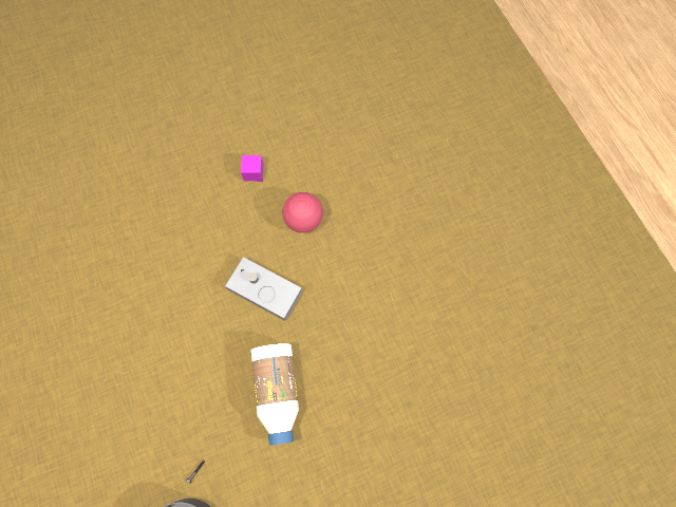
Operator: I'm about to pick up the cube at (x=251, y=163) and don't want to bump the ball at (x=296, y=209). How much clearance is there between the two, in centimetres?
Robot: 6 centimeters
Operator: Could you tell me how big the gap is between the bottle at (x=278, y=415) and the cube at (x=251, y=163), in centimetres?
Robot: 25 centimeters
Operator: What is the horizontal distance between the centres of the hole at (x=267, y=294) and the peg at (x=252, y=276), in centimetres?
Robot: 3 centimeters
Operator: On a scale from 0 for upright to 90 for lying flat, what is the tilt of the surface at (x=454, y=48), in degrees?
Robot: 90 degrees
